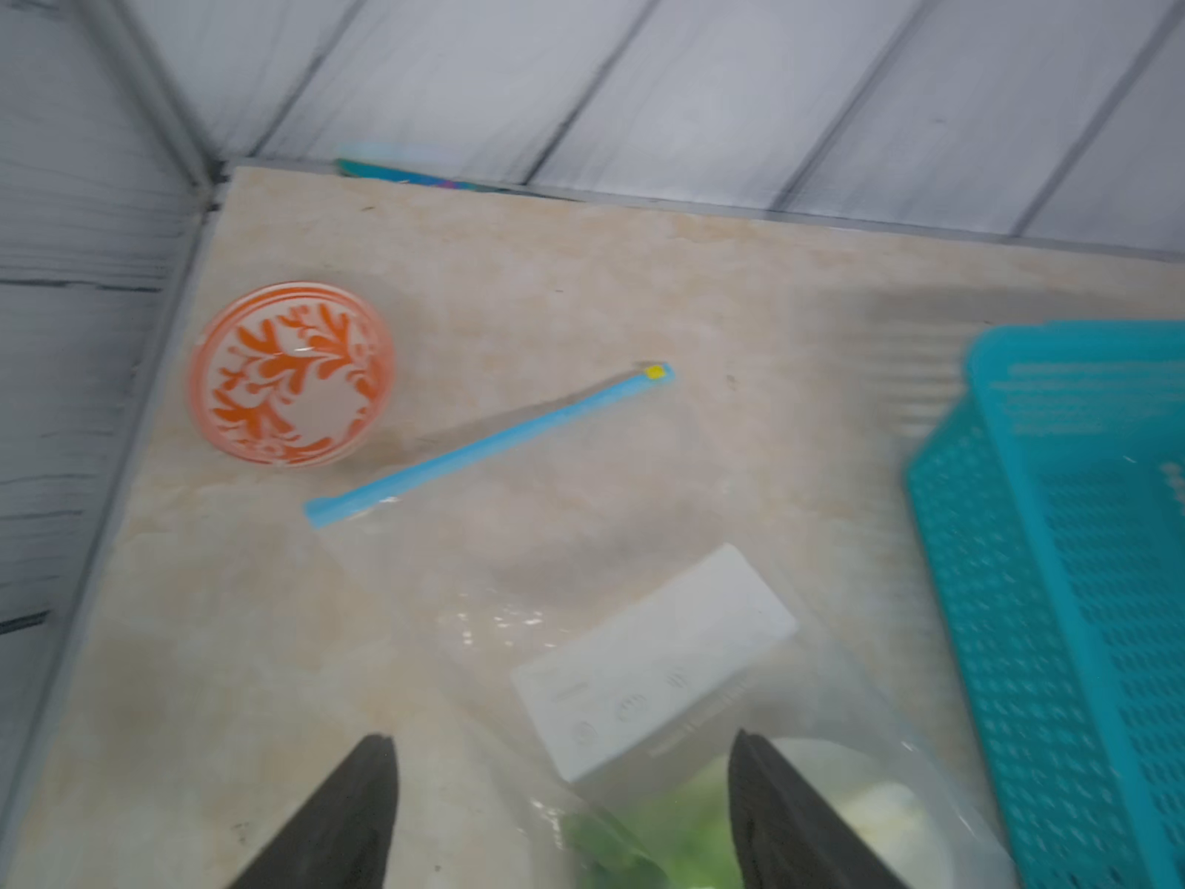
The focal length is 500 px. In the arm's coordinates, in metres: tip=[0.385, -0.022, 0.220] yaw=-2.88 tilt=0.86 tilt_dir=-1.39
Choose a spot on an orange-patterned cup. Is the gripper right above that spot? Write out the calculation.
Orange-patterned cup: pixel (291, 373)
Going straight down, the gripper lands at: (516, 707)
Offset right in the image ≈ -0.154 m
Offset up in the image ≈ 0.189 m
Image right, in the arm's axes = (cos(yaw), sin(yaw)) = (cos(-2.88), sin(-2.88)) = (-0.966, -0.259)
Image up, in the arm's axes = (-sin(yaw), cos(yaw)) = (0.259, -0.966)
Move = offset right * image right + offset up * image up = -0.154 * (-0.966, -0.259) + 0.189 * (0.259, -0.966) = (0.198, -0.143) m
New position = tip + move = (0.385, -0.022) + (0.198, -0.143) = (0.583, -0.165) m
Length of the move = sqrt(0.198^2 + (-0.143)^2) = 0.244 m
Lined up (within 0.02 m)? 0.244 >= 0.02, so no
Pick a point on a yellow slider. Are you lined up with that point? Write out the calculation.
Yellow slider: pixel (654, 373)
Going straight down, the gripper lands at: (516, 707)
Offset right in the image ≈ 0.097 m
Offset up in the image ≈ 0.210 m
Image right, in the arm's axes = (cos(yaw), sin(yaw)) = (cos(-2.88), sin(-2.88)) = (-0.966, -0.259)
Image up, in the arm's axes = (-sin(yaw), cos(yaw)) = (0.259, -0.966)
Move = offset right * image right + offset up * image up = 0.097 * (-0.966, -0.259) + 0.210 * (0.259, -0.966) = (-0.039, -0.228) m
New position = tip + move = (0.385, -0.022) + (-0.039, -0.228) = (0.346, -0.250) m
Length of the move = sqrt((-0.039)^2 + (-0.228)^2) = 0.231 m
Lined up (within 0.02 m)? 0.231 >= 0.02, so no
